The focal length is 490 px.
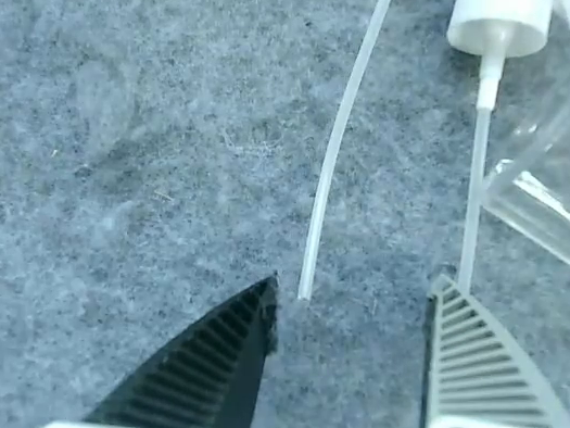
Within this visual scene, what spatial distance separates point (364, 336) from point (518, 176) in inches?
2.70

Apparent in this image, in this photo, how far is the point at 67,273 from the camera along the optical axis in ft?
0.534

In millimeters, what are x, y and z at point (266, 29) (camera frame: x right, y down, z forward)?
(-6, -61, 164)

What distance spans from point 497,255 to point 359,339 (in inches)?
1.95

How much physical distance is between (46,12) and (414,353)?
0.552 feet

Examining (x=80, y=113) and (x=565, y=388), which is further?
(x=80, y=113)

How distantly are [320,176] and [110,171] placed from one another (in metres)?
0.070

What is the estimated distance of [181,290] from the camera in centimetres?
15.8

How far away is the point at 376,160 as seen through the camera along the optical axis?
15.6 cm

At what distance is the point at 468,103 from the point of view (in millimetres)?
156

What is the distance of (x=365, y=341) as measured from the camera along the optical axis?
0.498ft

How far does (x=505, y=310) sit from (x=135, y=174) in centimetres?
12.6

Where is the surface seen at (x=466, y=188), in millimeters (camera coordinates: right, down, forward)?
(57, -8, 153)

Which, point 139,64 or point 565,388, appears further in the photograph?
point 139,64

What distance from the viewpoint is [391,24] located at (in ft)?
0.526

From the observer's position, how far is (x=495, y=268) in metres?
0.150

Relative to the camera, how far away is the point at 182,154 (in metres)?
0.163

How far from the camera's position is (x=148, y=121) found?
0.544 ft

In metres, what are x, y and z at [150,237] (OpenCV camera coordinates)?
(-0.044, 0.008, 0.161)

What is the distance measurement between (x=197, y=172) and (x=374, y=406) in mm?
93
